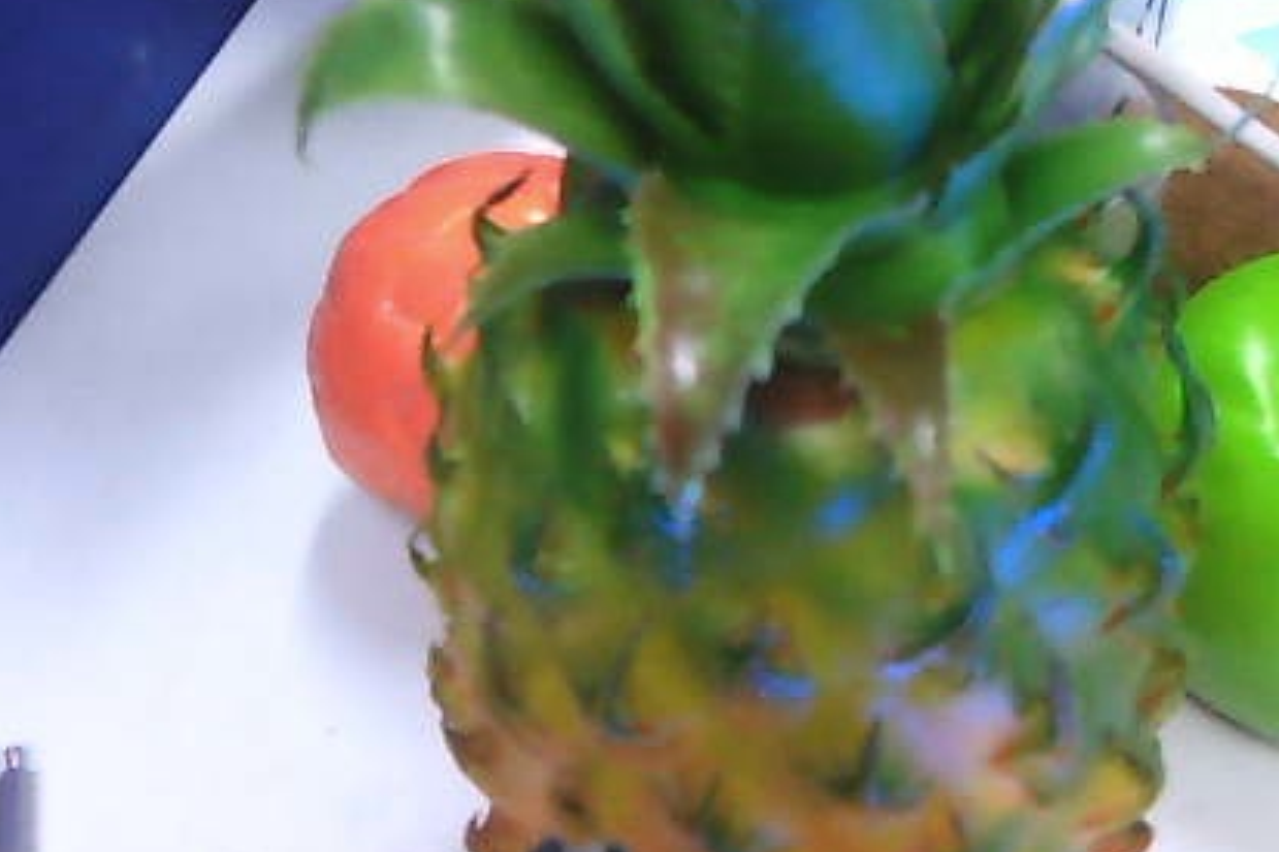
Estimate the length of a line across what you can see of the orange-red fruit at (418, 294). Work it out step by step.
Physical size ≈ 6.4 cm
Opposite edges: (342, 469), (480, 153)
Size in the image = sqrt((480 - 342)^2 + (469 - 153)^2) = 345 px
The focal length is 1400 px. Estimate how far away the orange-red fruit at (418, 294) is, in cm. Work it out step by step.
Depth = focal length * physical size / size in the image = 1400 * 6.4 / 345 = 26.0 cm
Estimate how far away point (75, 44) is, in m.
0.372
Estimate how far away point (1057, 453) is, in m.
0.137
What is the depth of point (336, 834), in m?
0.235
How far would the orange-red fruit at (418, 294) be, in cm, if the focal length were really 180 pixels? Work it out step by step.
Depth = focal length * physical size / size in the image = 180 * 6.4 / 345 = 3.3 cm
